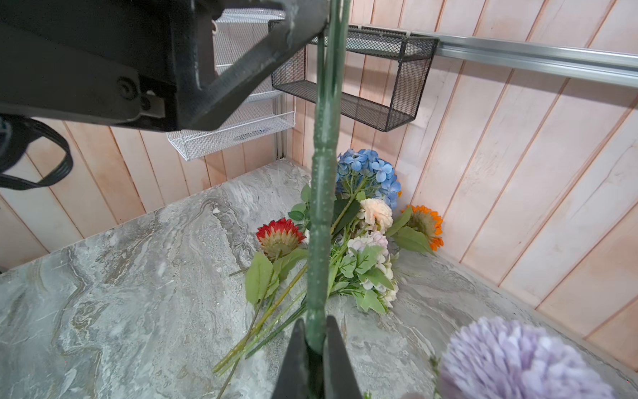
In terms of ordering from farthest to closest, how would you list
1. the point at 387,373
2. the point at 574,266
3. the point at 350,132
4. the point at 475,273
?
1. the point at 350,132
2. the point at 475,273
3. the point at 574,266
4. the point at 387,373

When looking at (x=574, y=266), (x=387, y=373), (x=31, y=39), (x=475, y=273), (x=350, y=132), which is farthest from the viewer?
(x=350, y=132)

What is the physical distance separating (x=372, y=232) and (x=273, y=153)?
20.51 inches

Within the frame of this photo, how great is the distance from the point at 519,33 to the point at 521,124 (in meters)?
0.129

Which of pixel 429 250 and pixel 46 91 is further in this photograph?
pixel 429 250

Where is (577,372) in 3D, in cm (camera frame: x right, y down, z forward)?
(10.0, 6.2, 9.8)

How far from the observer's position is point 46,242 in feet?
1.691

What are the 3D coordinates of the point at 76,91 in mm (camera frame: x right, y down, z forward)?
(-81, -34, 76)

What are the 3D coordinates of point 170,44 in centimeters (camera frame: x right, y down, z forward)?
(-6.5, -6.4, 10.2)

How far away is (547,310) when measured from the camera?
475 millimetres

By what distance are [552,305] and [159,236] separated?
31.63 inches

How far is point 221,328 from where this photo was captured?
394 mm

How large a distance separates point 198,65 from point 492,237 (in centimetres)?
57.9

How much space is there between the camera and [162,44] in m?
0.104

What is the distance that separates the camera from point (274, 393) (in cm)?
6.1

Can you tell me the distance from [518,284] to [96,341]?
29.60 inches

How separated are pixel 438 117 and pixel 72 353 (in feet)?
2.385

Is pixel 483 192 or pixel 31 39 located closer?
pixel 31 39

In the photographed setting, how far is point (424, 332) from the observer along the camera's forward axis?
0.414 meters

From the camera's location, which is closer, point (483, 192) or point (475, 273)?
point (483, 192)

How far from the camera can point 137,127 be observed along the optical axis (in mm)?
106

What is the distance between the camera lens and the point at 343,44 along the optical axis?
3.08 inches

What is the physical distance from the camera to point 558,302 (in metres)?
0.458
